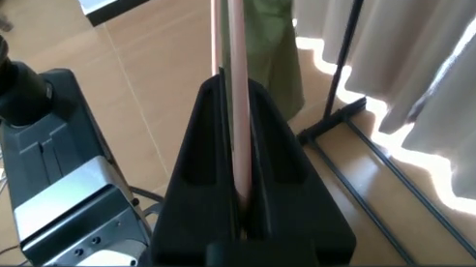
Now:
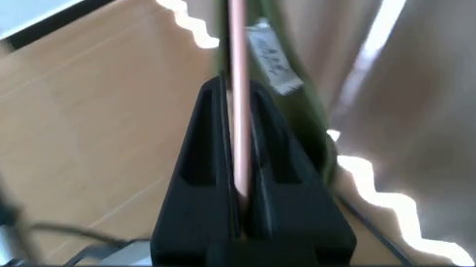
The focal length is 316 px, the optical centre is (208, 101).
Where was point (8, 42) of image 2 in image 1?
[89, 18]
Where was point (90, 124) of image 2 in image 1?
[159, 96]
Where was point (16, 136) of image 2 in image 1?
[94, 102]
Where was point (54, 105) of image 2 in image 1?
[128, 77]
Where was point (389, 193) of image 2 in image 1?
[472, 200]
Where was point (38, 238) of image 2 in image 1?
hidden
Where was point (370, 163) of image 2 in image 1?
[451, 161]
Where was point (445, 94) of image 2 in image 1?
out of view
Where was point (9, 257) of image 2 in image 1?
[105, 181]
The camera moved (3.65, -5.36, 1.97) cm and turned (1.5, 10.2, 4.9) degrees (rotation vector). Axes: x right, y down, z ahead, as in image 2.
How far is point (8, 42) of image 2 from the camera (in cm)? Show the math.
Same point in image 1: (89, 18)
Lens distortion: small
Without the rotation = (89, 18) rotated by (-1.5, -10.2, -4.9) degrees = (13, 33)
Shift in y = 33 - 42 = -9 px, too small to triangulate
Depth by eye ≈ 162.2 cm
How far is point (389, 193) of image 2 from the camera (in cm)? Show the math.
Same point in image 1: (472, 200)
Lens distortion: too large to triangulate
Depth by eye ≈ 101.6 cm
